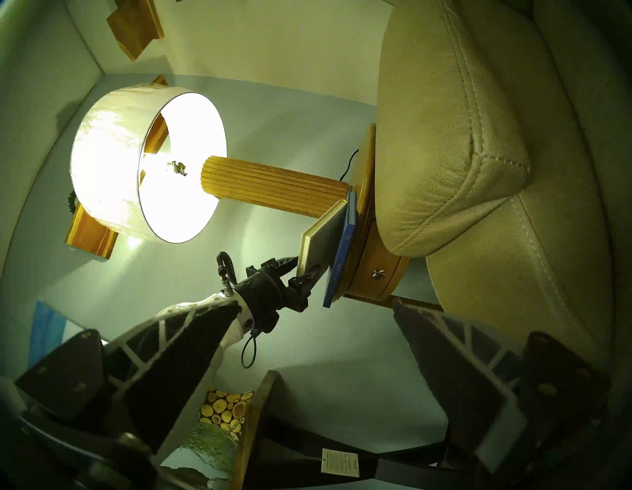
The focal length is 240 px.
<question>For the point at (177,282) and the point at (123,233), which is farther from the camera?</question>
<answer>the point at (177,282)</answer>
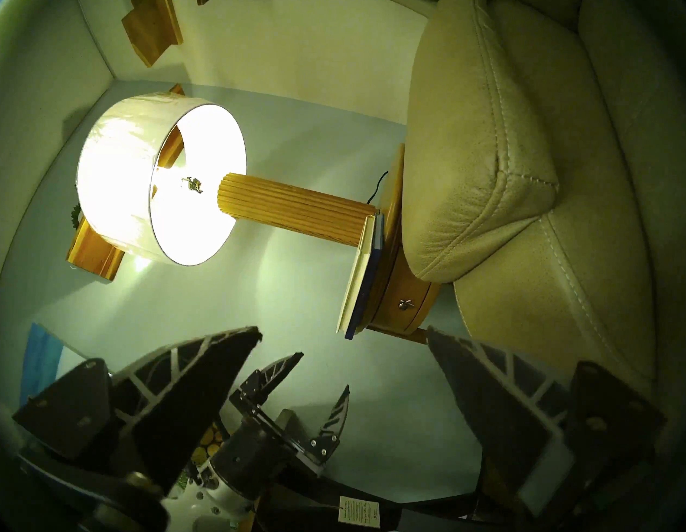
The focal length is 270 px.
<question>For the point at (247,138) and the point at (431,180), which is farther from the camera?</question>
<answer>the point at (247,138)</answer>
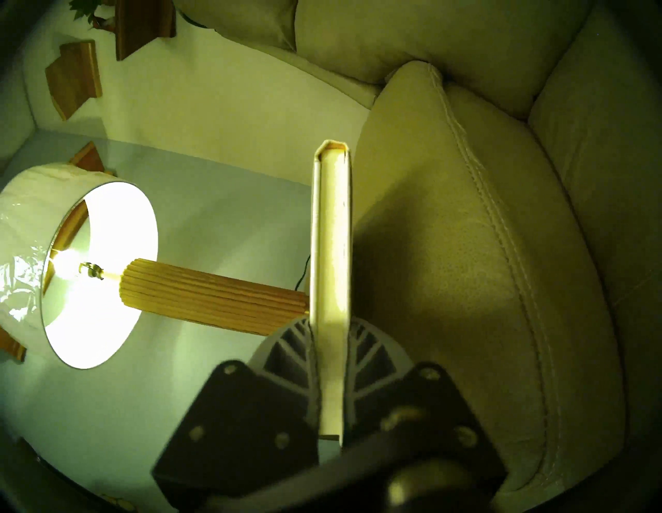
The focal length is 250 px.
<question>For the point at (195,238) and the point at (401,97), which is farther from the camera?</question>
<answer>the point at (195,238)</answer>
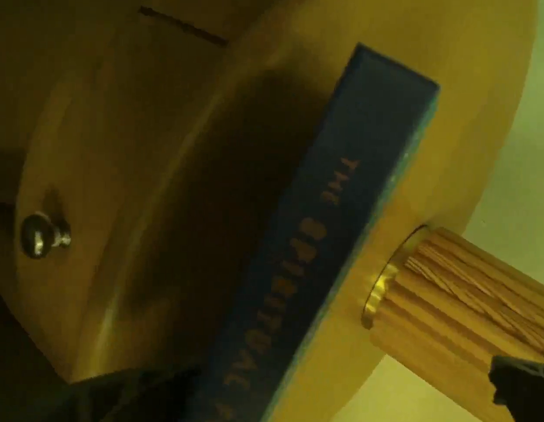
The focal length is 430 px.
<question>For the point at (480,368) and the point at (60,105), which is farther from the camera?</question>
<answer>the point at (480,368)</answer>
